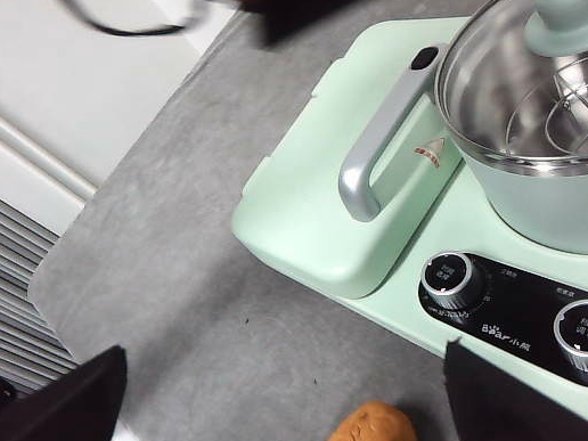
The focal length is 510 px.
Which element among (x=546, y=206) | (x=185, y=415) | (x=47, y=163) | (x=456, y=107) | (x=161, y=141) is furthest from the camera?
(x=47, y=163)

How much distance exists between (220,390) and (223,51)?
60.8cm

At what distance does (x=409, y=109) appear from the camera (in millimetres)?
360

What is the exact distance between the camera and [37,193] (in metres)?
1.473

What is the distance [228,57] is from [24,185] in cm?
89.0

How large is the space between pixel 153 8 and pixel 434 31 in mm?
1268

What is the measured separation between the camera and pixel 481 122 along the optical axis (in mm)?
307

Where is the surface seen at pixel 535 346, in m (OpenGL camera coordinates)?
(0.134, -0.071, -0.288)

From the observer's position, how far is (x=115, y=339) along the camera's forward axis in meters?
0.610

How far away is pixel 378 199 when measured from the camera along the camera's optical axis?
1.192 feet

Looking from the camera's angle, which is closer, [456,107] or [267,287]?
[456,107]

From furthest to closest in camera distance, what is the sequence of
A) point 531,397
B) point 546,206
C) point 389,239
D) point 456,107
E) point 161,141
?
1. point 161,141
2. point 389,239
3. point 456,107
4. point 546,206
5. point 531,397

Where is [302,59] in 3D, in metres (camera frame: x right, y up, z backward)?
(0.012, 0.222, -0.720)

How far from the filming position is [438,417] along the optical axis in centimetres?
35.3

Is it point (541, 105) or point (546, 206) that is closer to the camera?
point (546, 206)

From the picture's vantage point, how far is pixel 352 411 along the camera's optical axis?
39.0 cm

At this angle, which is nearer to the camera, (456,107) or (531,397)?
(531,397)

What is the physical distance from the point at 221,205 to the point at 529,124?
404 mm

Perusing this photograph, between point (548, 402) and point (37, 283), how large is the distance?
0.850 metres

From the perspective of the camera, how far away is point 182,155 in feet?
2.516

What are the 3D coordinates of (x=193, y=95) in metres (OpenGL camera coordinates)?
(-0.168, 0.209, -0.862)

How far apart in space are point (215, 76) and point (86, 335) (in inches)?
17.80

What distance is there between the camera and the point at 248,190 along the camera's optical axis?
47.2cm
